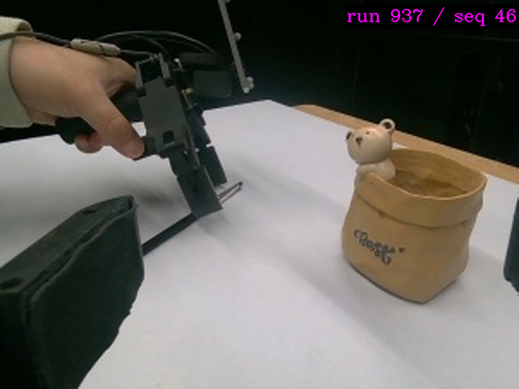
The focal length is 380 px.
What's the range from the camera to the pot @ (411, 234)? About 21.9cm from the camera.
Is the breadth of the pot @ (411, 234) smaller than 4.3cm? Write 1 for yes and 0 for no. 0
